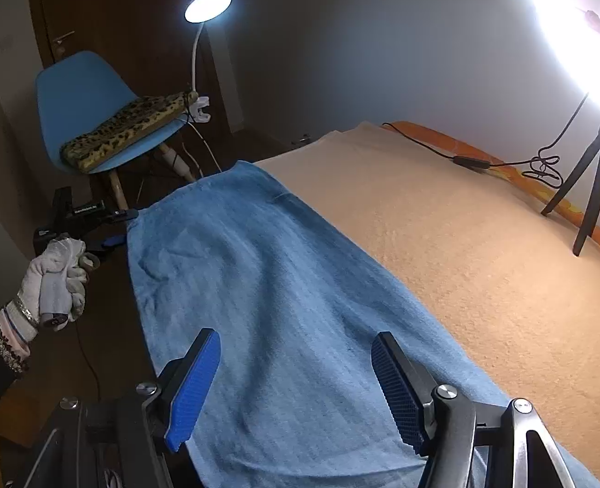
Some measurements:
Prompt: Measure point (402, 477) to the blue chair located at (74, 96), straight line.
Response: 115.3 cm

Prompt: What's the range from the camera to the bed located at (474, 225)?
Response: 31.8 cm

Prompt: between the blue chair located at (74, 96) and the pants located at (290, 308) which is further from camera
Response: the blue chair

